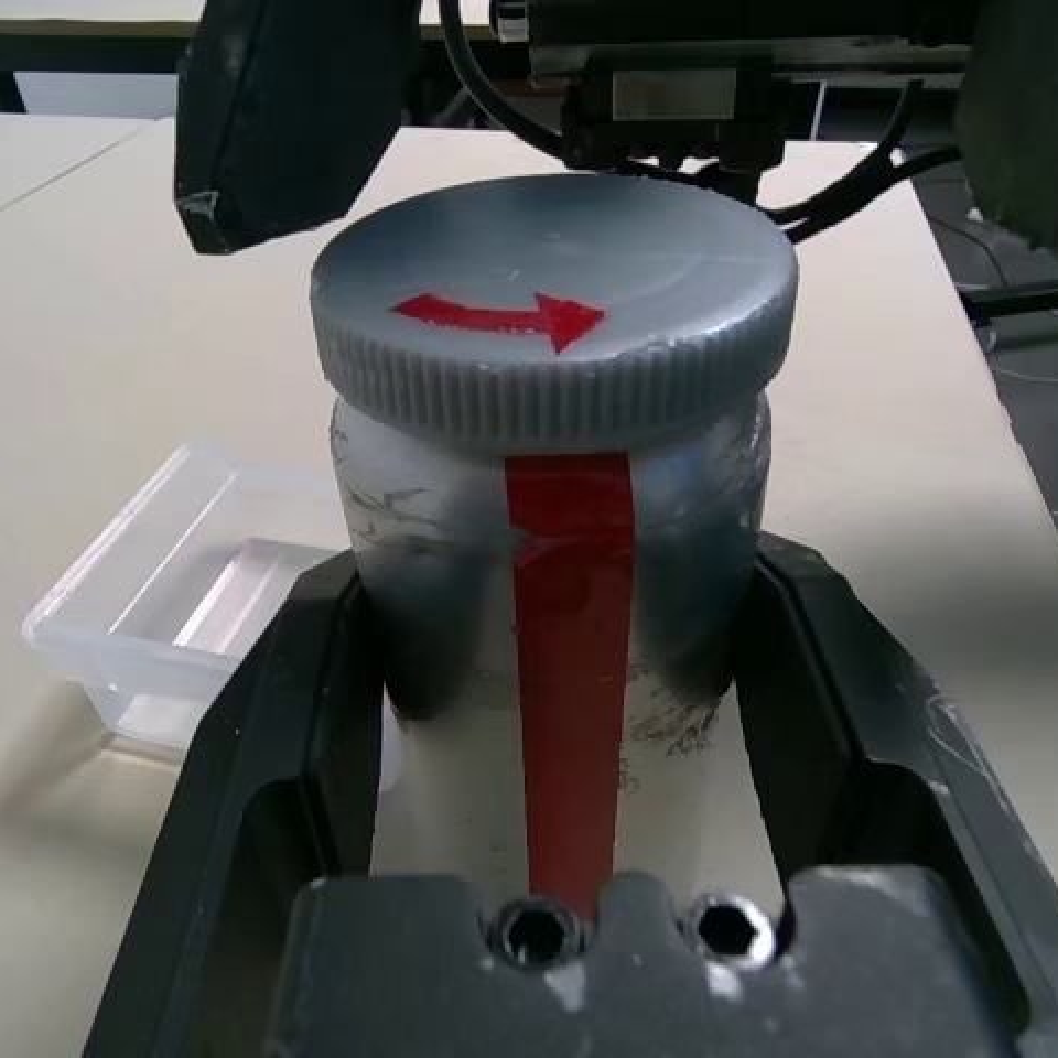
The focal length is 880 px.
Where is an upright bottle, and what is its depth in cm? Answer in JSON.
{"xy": [543, 583], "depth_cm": 8.9}
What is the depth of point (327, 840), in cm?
8.6
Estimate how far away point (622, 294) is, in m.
0.08
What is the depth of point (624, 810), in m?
0.11
